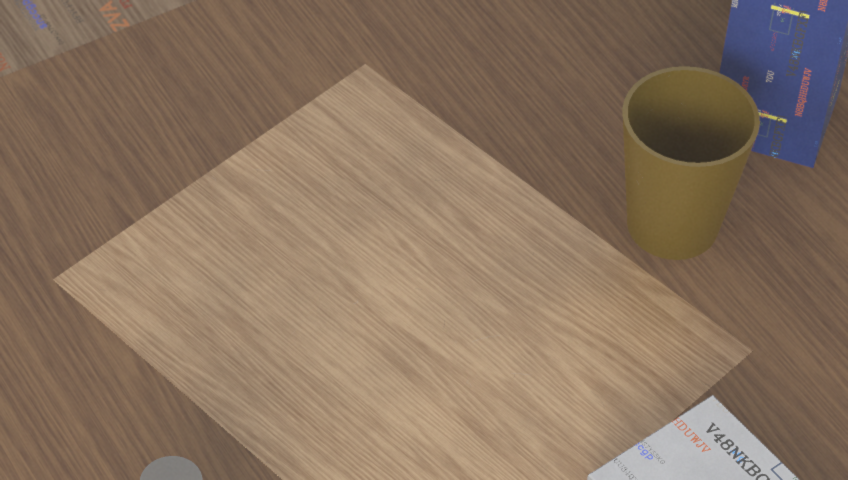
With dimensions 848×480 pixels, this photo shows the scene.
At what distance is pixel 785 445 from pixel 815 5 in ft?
0.851

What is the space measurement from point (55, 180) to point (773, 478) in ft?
1.591

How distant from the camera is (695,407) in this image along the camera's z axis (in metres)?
1.294

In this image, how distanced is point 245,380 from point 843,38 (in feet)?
1.334

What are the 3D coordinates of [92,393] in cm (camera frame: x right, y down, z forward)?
(-19.1, 8.8, 133.9)

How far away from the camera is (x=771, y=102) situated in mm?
1438

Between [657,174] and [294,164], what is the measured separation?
24.2cm

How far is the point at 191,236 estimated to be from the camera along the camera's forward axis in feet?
4.649

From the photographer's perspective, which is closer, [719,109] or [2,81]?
[719,109]

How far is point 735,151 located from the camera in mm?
1394

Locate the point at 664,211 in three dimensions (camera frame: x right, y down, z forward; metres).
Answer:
(0.142, -0.017, 1.377)

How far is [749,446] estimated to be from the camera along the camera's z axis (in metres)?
1.277

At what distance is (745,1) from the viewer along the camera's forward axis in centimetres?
138.5

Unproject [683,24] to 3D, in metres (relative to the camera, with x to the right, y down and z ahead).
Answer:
(0.173, -0.143, 1.549)

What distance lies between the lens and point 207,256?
1407 millimetres

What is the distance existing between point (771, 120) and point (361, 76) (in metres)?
0.266

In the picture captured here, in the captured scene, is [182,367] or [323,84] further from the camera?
[323,84]

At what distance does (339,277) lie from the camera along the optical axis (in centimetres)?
140.0

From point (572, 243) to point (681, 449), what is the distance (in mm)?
192

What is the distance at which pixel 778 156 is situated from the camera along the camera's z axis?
147.1cm
